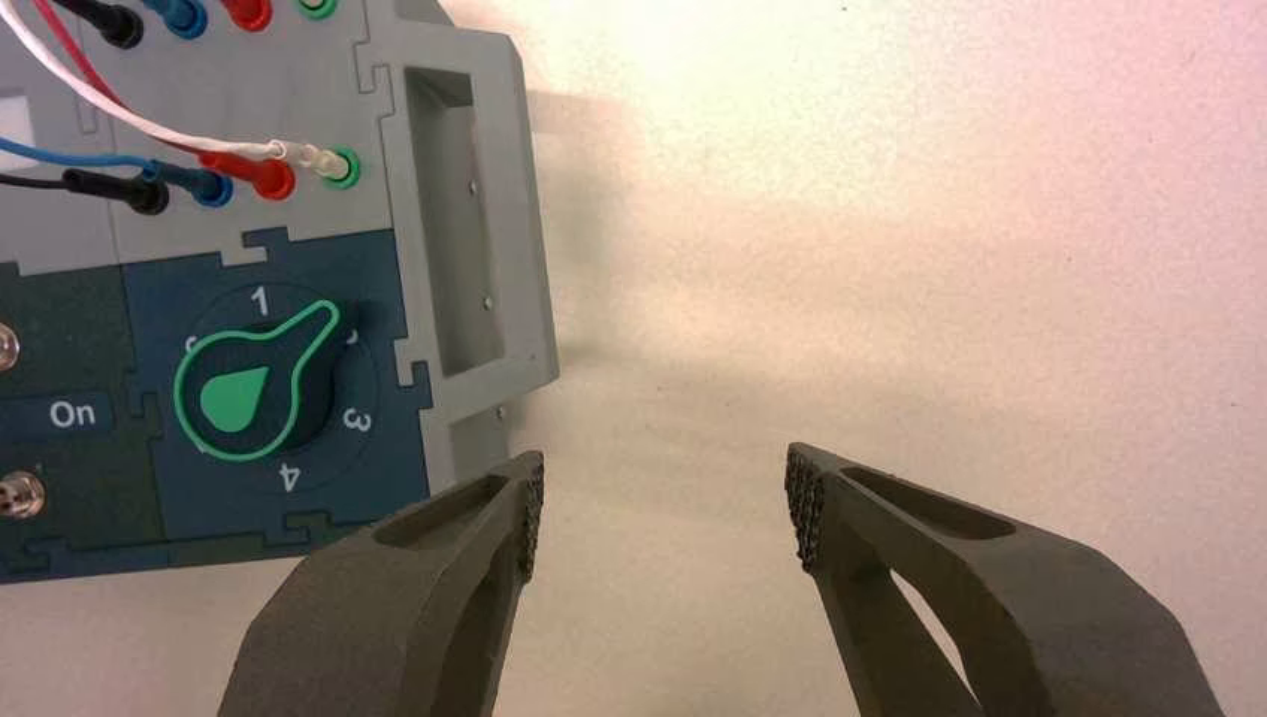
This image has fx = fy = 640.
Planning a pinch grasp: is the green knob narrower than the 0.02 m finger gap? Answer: no
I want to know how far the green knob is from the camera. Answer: 0.199 m
